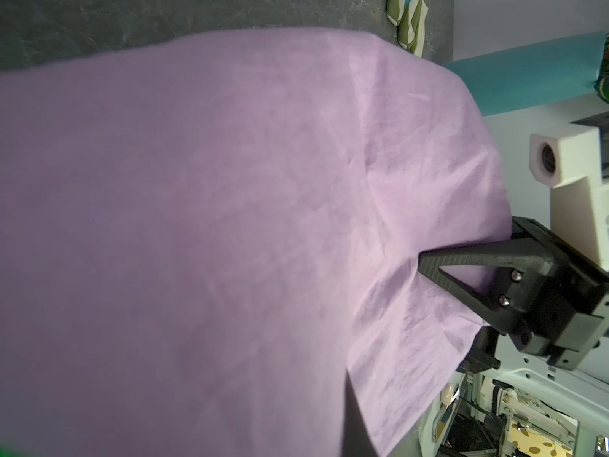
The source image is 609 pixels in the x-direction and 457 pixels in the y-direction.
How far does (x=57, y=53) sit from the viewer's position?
0.139 metres

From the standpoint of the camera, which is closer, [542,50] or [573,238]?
[573,238]

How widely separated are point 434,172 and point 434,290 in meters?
0.081

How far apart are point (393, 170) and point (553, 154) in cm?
11.0

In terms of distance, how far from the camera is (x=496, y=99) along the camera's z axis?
0.402 metres

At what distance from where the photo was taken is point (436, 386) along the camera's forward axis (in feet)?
0.608

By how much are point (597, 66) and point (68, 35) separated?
57.5 cm

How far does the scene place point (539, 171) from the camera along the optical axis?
0.162m

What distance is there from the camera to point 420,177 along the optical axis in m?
0.128

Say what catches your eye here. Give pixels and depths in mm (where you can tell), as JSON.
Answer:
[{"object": "vase", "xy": [529, 75], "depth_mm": 373}, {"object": "lilac pants", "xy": [220, 238]}]

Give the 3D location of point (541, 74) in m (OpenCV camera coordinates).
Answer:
(0.351, -0.214, 0.367)

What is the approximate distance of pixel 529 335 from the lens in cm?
16.7

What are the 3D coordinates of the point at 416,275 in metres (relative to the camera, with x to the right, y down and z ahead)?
(0.072, 0.029, 0.163)

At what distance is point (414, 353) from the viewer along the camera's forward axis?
16.8cm

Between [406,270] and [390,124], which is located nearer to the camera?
[390,124]

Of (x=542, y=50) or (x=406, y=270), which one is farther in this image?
(x=542, y=50)

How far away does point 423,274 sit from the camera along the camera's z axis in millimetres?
167
